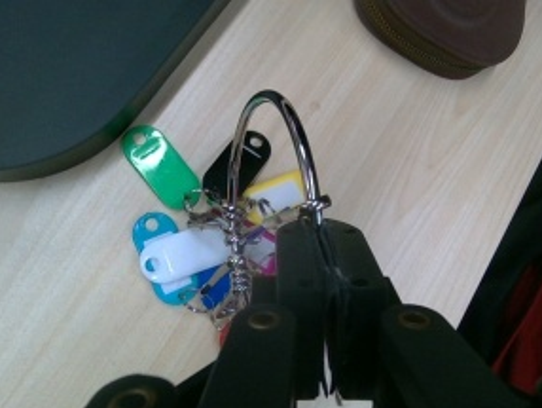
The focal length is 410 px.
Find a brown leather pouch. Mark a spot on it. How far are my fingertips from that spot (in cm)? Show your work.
Where the fingertips would meet: at (314, 251), depth: about 11.2 cm
Brown leather pouch: at (455, 35), depth: about 23.6 cm
Forward = object depth - fingertip depth = 23.6 - 11.2 = 12.4 cm
Right of the fingertips: about 9.4 cm
Down from the fingertips: about -11.8 cm
Straight-line distance = sqrt(forward^2 + right^2 + down^2) = sqrt(12.4^2 + 9.4^2 + (-11.8)^2) = 19.5 cm
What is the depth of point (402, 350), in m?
0.064
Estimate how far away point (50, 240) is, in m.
0.192
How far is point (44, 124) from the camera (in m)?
0.194
